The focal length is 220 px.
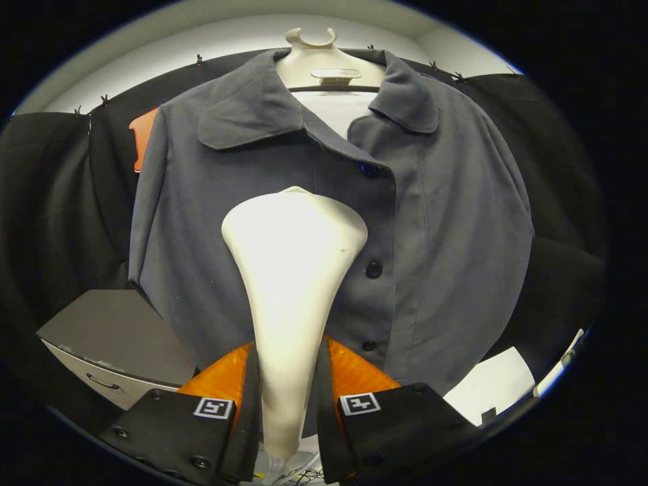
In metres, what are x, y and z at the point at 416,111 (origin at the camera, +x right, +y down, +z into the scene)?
(0.096, -0.143, 0.161)

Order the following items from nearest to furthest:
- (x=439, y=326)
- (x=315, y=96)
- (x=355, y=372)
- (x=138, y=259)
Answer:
(x=355, y=372) → (x=138, y=259) → (x=315, y=96) → (x=439, y=326)

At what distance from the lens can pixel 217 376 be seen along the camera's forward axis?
7.6 centimetres

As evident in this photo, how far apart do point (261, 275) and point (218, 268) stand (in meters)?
0.087

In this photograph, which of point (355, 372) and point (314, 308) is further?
point (314, 308)

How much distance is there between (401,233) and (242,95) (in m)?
0.204

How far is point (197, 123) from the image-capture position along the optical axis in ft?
0.518

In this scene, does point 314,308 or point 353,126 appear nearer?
point 314,308

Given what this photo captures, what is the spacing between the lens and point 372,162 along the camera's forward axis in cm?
15.0

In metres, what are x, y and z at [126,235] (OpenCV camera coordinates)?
(-1.001, -0.062, 0.802)

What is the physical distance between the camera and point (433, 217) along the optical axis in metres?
0.190

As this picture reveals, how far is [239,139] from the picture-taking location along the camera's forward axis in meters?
0.157

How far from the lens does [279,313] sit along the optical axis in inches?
4.55

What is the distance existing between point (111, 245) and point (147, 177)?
3.636ft

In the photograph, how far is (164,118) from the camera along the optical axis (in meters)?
0.158

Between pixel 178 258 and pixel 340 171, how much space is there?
0.555 feet

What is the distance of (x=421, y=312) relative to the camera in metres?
0.210

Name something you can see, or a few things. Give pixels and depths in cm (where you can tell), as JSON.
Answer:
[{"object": "grey button-up shirt", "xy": [443, 223], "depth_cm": 19.1}, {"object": "white garment steamer", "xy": [291, 270], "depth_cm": 12.2}, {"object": "grey cabinet", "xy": [119, 337], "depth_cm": 24.2}, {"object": "pale hanger", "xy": [315, 61]}]
